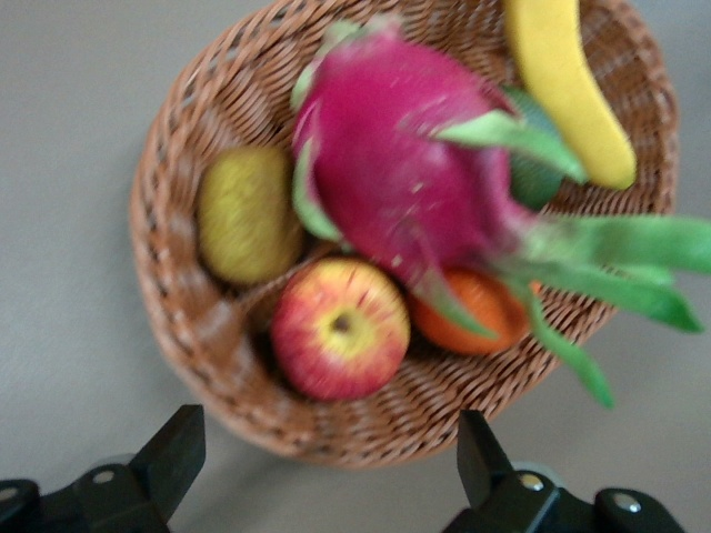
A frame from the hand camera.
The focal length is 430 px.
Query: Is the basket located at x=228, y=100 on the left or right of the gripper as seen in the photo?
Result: Left.
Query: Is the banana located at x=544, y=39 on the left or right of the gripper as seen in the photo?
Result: Right.
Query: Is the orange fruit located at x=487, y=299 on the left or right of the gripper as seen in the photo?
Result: Right.
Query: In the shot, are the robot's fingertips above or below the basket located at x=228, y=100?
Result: Below.
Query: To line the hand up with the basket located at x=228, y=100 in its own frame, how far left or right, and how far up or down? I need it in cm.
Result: Left by 5.3 centimeters, up by 14.1 centimeters.
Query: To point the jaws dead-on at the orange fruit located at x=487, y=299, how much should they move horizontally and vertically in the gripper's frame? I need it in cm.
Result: Right by 7.6 centimeters, up by 4.3 centimeters.
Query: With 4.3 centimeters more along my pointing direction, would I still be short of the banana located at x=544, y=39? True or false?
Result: True.
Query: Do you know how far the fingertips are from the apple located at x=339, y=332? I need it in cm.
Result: 5.4 centimeters.
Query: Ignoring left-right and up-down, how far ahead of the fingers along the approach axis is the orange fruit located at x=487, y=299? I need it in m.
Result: 0.060 meters.
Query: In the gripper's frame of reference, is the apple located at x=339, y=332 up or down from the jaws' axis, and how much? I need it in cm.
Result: Up by 2.9 centimeters.
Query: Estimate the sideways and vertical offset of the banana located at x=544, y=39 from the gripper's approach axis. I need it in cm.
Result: Right by 11.4 centimeters, up by 18.4 centimeters.
